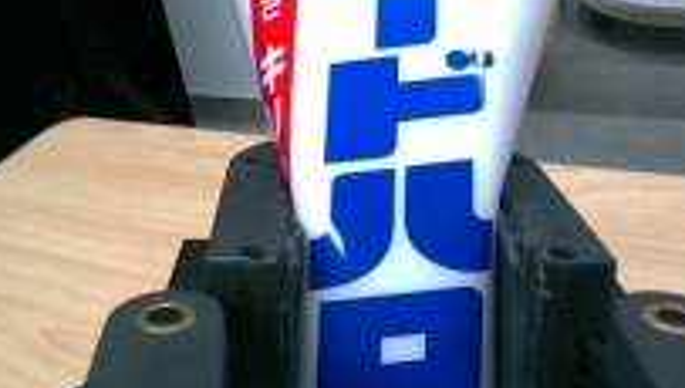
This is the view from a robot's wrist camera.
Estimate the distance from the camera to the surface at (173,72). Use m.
Seen from the camera, the surface at (173,72) lies at a depth of 1.461 metres.

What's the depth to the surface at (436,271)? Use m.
The surface at (436,271) sits 0.086 metres from the camera.

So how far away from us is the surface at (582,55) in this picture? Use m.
In this image, the depth of the surface at (582,55) is roughly 1.674 metres.

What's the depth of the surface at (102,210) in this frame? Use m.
Looking through the camera, the surface at (102,210) is about 0.424 metres away.

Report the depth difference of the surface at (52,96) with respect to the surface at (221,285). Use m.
The distance from the camera to the surface at (52,96) exceeds that to the surface at (221,285) by 1.347 metres.

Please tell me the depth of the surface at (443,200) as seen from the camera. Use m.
From the lens, the surface at (443,200) is about 0.086 metres away.

